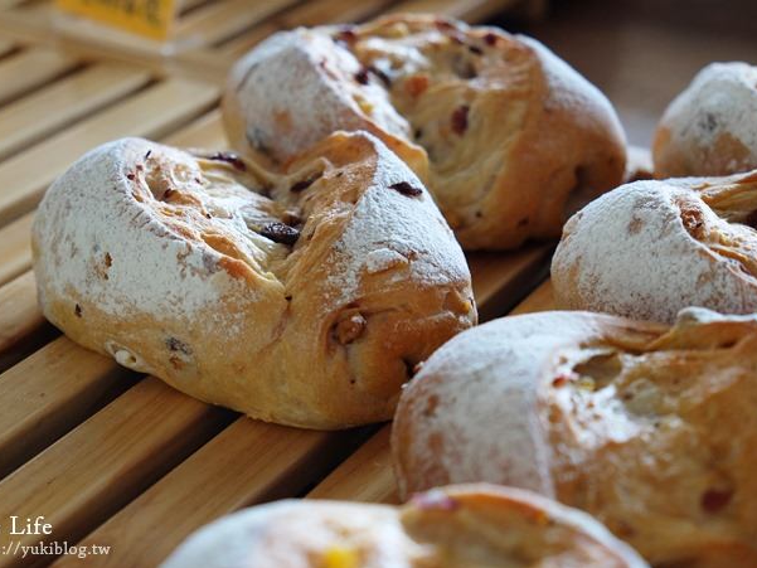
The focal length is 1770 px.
- length of the bread roll at pixel [256, 273] (cm): 12.0
- measured depth of the bread roll at pixel [256, 273] (cm): 46.7
